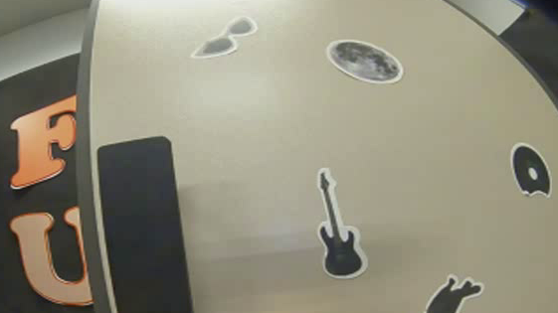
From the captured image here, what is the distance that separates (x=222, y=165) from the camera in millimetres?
153

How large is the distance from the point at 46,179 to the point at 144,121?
74.8 cm

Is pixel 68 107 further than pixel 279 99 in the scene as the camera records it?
Yes

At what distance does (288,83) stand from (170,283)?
0.135m

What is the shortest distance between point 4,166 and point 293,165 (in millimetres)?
906

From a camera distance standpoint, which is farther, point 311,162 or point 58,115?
point 58,115

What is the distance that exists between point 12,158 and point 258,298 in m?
0.902

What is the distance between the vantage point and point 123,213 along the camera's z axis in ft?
0.427

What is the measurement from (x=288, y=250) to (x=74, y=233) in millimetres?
750

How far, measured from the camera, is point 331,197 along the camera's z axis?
0.154 meters

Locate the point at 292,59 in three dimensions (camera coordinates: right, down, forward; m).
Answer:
(0.012, -0.067, 0.183)

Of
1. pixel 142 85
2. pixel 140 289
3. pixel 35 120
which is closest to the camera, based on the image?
pixel 140 289

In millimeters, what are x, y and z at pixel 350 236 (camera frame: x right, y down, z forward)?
(36, 42, 148)

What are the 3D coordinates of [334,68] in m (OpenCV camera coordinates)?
(0.036, -0.061, 0.183)

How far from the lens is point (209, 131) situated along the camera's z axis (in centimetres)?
15.9

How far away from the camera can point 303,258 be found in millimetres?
143

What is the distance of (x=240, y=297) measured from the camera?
5.27 inches

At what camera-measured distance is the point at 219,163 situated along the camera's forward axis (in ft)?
0.502

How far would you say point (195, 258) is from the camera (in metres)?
0.134

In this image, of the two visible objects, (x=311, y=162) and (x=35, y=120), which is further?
(x=35, y=120)

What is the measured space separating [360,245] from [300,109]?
3.31 inches

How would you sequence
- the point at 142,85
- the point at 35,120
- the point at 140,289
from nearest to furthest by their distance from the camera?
the point at 140,289
the point at 142,85
the point at 35,120

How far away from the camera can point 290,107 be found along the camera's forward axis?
170 mm
